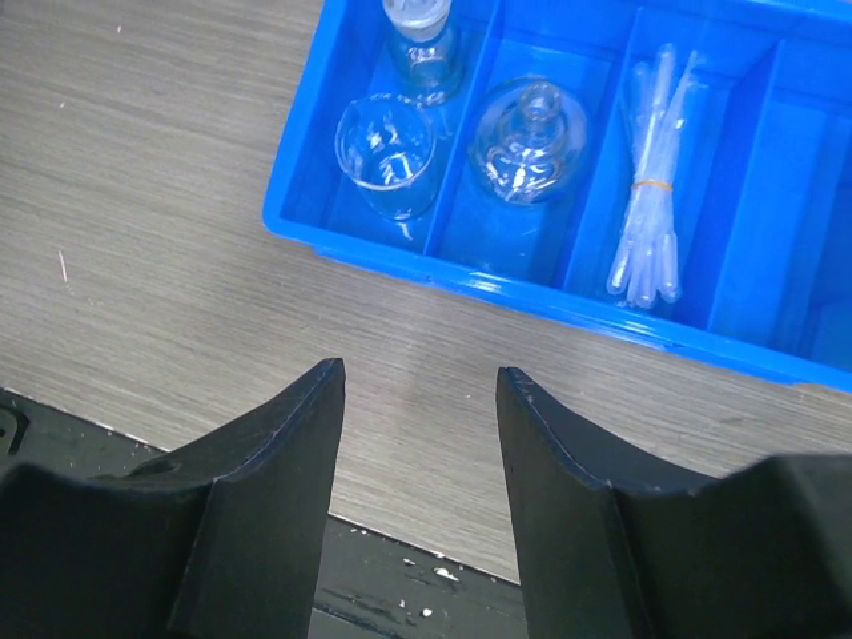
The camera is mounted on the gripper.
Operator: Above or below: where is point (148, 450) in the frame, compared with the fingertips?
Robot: Below
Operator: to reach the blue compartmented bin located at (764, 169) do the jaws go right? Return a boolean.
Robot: True
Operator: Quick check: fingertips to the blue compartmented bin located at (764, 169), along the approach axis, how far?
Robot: 8.6 inches
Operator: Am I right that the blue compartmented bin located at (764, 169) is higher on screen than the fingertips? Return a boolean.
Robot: True
